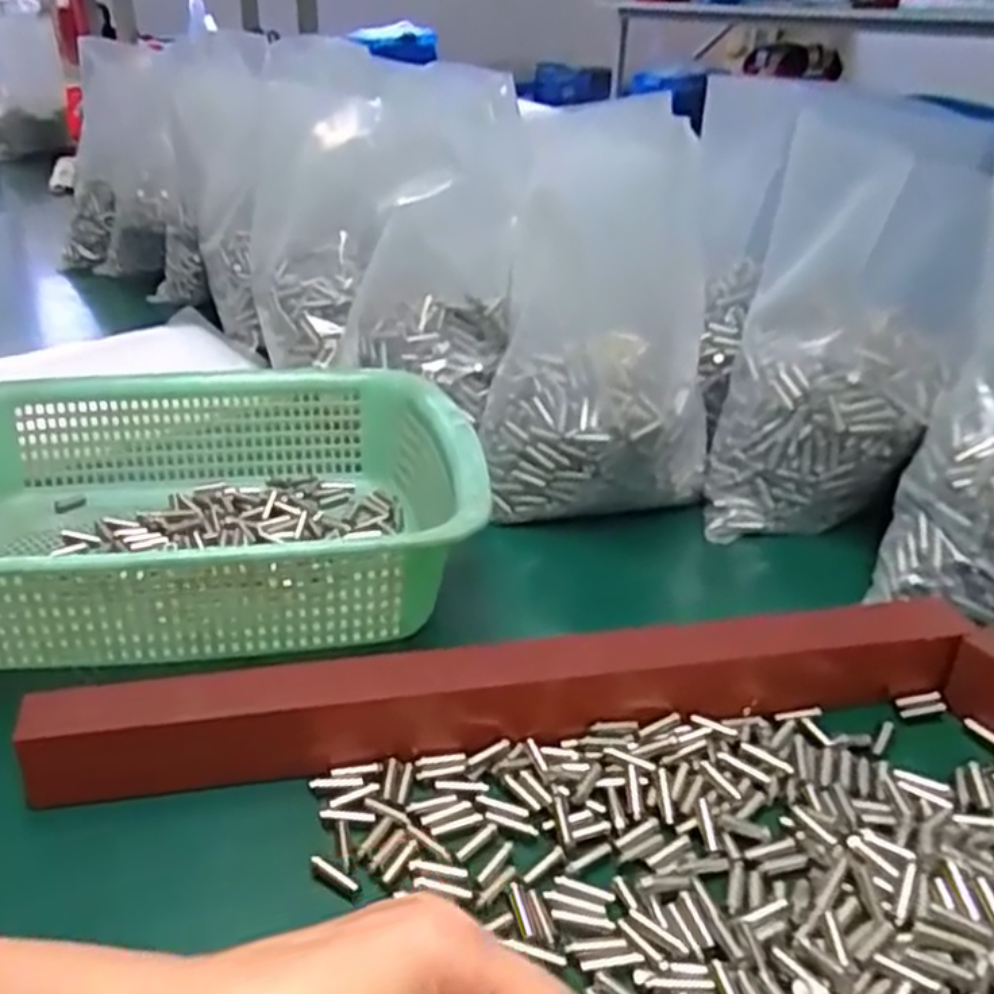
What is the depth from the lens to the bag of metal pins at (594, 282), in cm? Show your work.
Edge pixels: (586, 103), (594, 514)
Physical size across the line of sight ≈ 24.1 cm
Size in pixels = √((594 - 586)² + (514 - 103)²) = 411 px
Focal length ≈ 910 px
Depth = focal length · physical size / size in pixels = 910 · 24.1 / 411 = 53.4 cm
